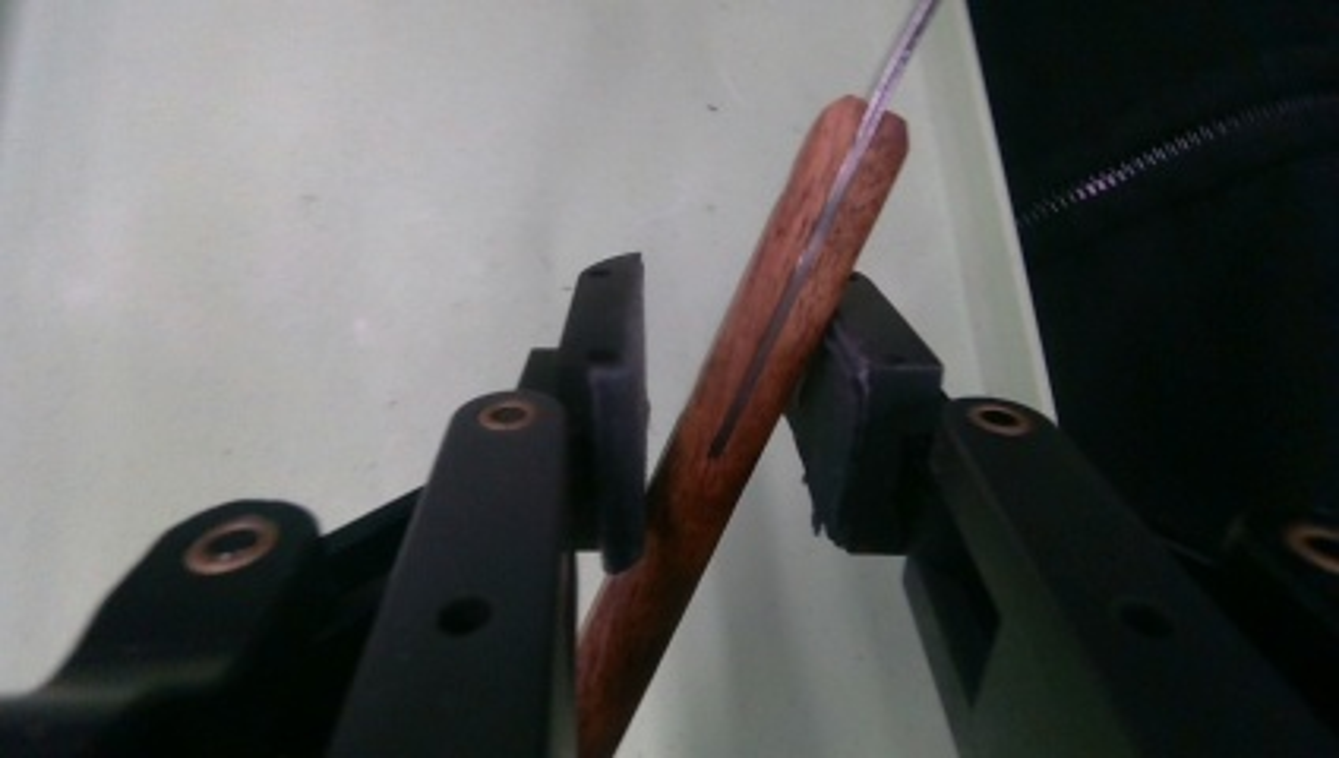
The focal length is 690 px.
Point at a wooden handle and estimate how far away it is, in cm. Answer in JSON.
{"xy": [699, 481], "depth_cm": 9.1}
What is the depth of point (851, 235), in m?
0.09
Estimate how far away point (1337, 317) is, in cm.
14.5
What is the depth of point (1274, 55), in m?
0.15
